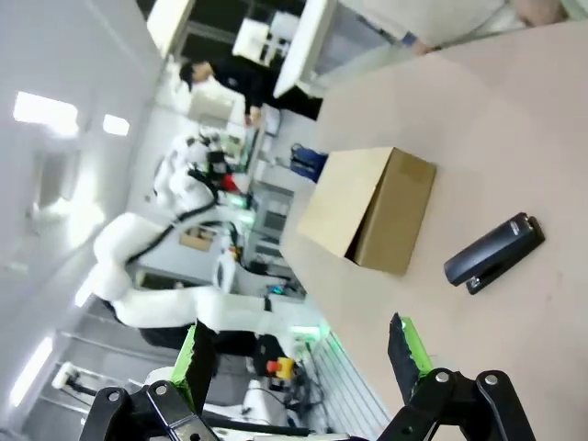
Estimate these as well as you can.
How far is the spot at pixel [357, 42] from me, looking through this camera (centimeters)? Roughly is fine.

325 centimeters

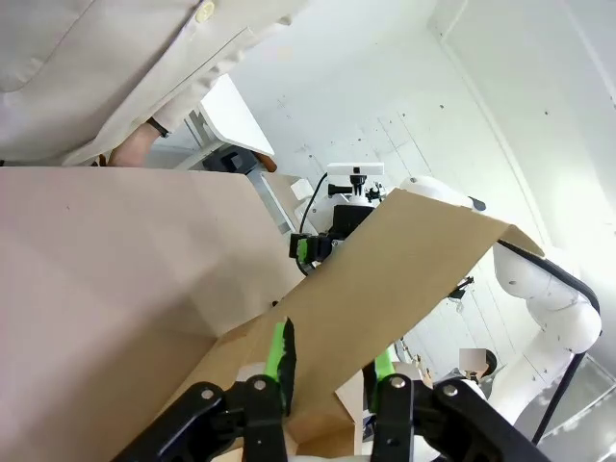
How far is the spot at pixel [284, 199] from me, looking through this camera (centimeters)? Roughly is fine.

174 centimeters

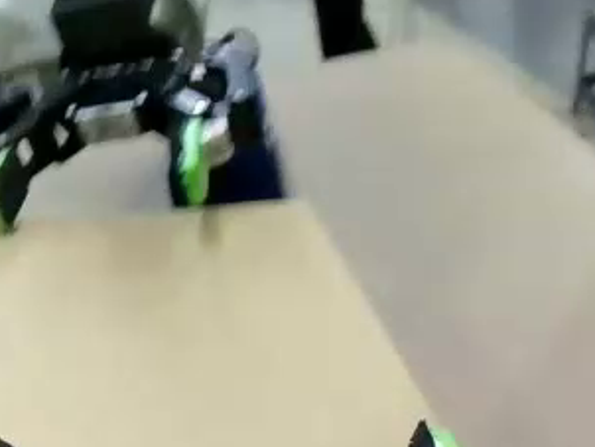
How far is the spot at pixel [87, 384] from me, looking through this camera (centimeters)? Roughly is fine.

24 centimeters

